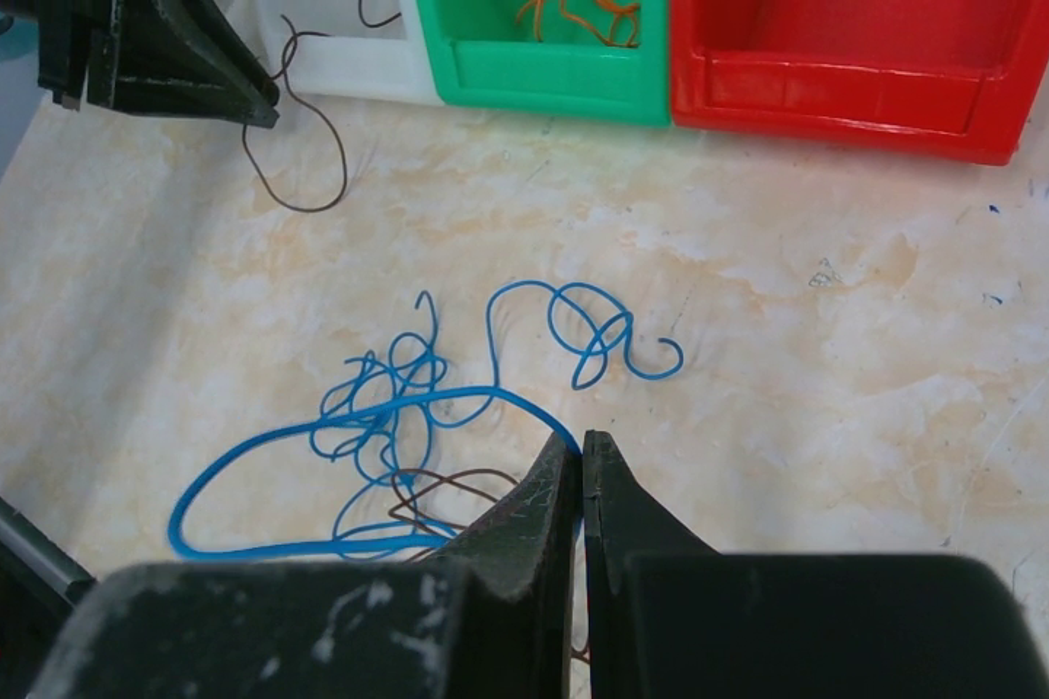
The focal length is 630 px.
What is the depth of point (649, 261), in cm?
27.1
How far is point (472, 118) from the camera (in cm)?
33.2
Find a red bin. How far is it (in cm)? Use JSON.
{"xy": [886, 73], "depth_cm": 20.5}
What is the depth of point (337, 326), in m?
0.331
